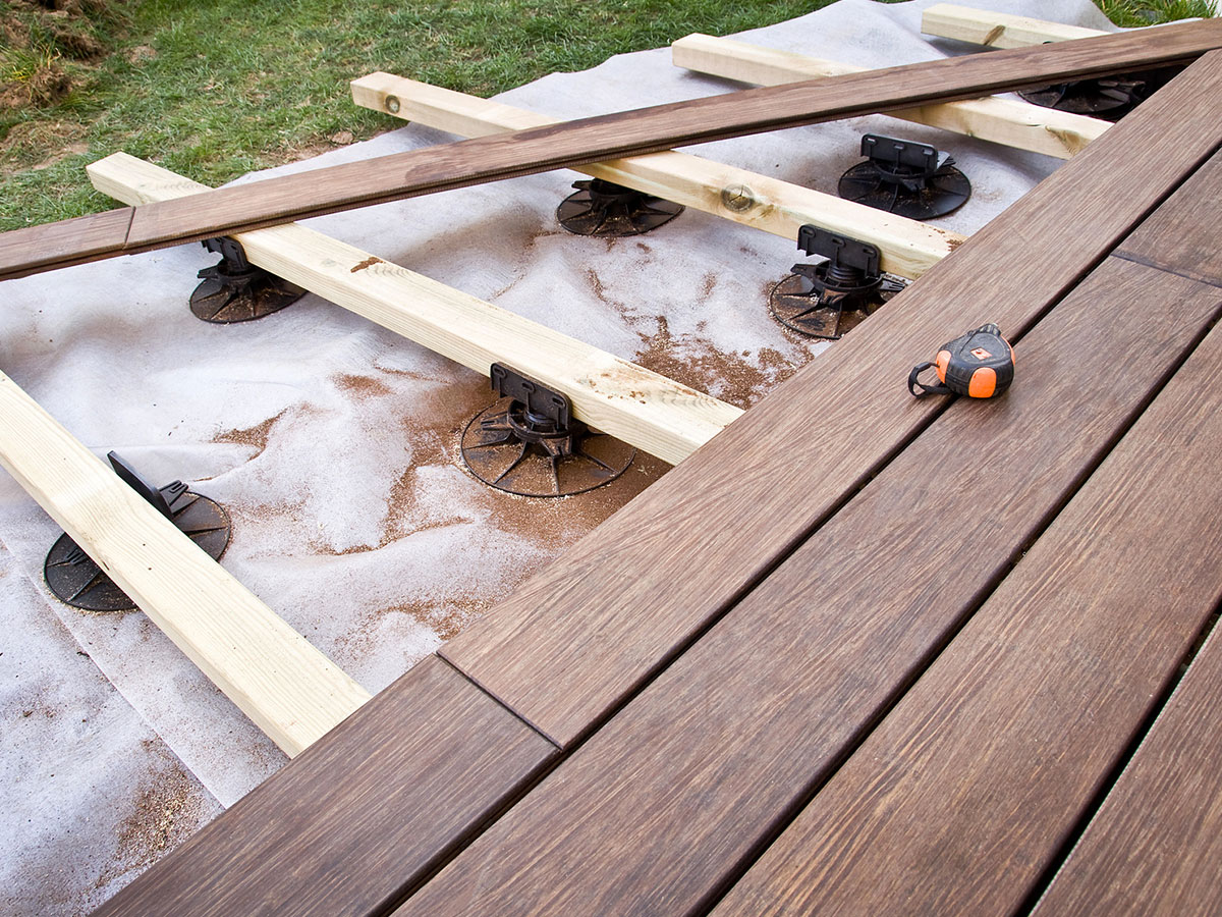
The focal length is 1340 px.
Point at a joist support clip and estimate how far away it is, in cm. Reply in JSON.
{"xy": [170, 503], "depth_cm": 145.1}
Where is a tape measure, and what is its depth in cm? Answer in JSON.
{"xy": [969, 366], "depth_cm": 114.8}
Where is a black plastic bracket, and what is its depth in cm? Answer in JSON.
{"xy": [841, 251], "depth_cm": 166.4}
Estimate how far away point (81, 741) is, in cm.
128.3
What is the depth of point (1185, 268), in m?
1.302
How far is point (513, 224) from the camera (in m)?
1.980
